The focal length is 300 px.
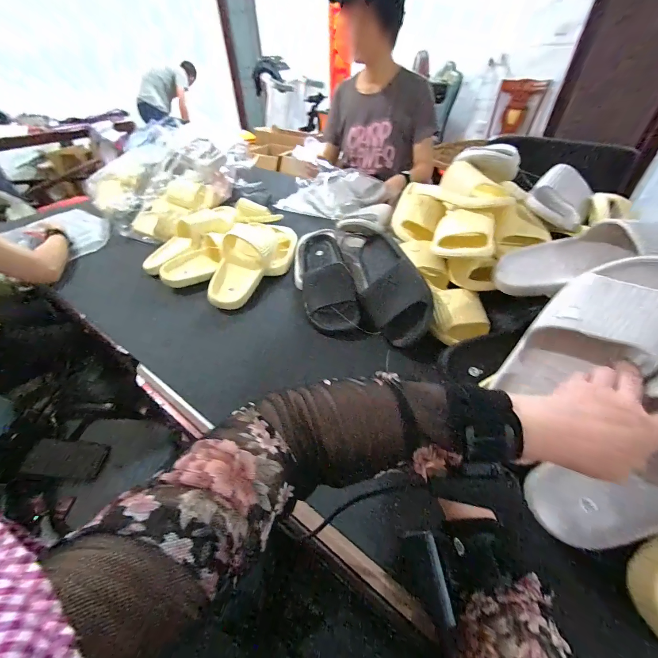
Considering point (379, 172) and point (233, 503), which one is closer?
point (233, 503)

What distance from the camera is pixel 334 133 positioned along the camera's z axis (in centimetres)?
132.5

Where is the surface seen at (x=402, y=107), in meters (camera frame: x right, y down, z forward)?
(0.280, -0.844, 1.132)

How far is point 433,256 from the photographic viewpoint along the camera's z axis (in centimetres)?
58.4

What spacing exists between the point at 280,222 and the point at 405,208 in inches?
16.20

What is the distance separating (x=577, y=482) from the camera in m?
0.313

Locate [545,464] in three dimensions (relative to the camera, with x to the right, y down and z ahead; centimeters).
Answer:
(24.0, 15.1, 33.0)

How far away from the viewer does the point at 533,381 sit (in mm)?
368

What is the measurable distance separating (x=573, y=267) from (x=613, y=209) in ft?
0.706

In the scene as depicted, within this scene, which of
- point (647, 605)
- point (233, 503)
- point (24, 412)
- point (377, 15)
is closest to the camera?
point (233, 503)

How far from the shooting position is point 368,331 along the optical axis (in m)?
0.543

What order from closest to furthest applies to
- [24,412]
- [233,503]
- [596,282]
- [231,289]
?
[233,503]
[596,282]
[231,289]
[24,412]

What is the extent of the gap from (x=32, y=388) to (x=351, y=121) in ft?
4.860

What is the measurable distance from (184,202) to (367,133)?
0.791 meters

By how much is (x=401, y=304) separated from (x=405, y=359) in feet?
0.308

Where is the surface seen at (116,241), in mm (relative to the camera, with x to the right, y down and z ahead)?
(-627, -260, 880)

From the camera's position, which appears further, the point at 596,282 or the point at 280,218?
the point at 280,218

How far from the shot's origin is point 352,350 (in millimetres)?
555

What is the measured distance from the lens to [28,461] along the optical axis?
694mm

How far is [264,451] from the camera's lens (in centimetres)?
19.4

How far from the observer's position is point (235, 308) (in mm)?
643

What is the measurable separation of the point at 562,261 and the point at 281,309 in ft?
1.637
